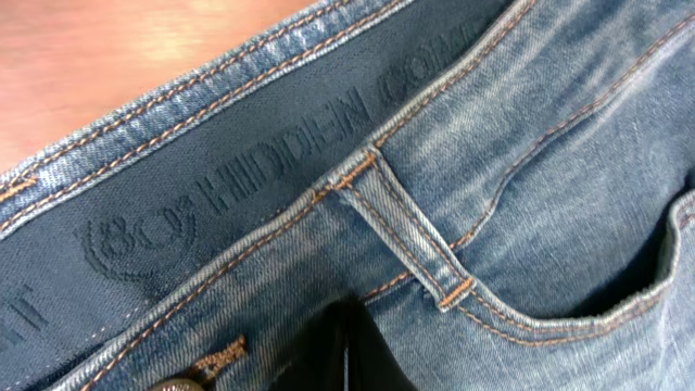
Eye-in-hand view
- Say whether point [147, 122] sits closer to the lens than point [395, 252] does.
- yes
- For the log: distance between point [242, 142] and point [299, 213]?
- 2.3 centimeters
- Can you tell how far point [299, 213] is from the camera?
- 9.2 centimeters
